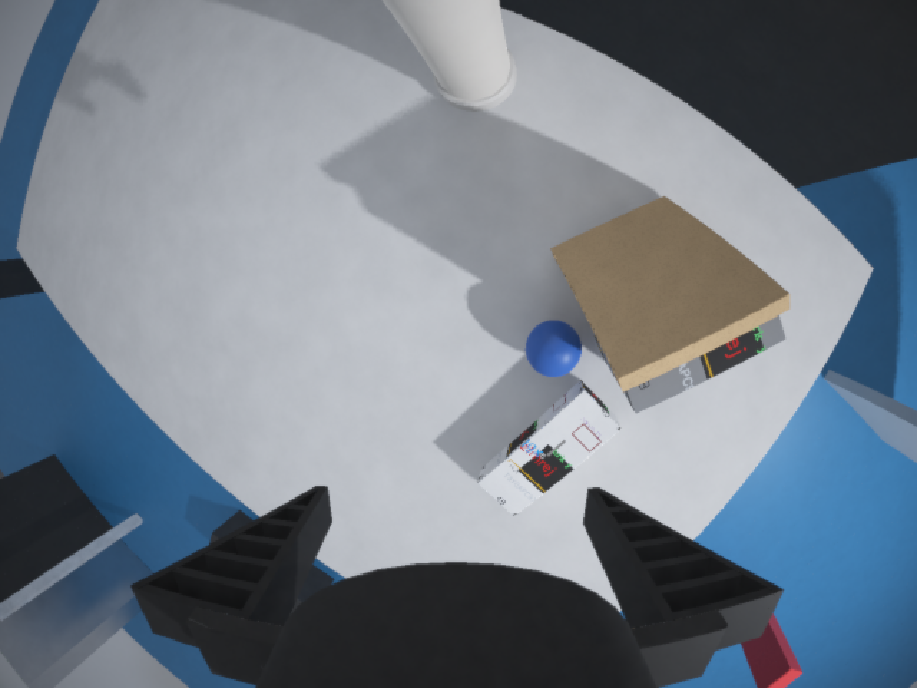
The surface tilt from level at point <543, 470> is 0 deg.
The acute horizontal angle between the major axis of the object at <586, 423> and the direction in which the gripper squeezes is 47 deg.
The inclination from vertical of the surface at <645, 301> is 28 deg.
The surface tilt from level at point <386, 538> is 0 deg.
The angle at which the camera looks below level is 74 deg.
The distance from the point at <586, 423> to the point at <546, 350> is 3.6in.
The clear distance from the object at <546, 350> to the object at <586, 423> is 0.9in.
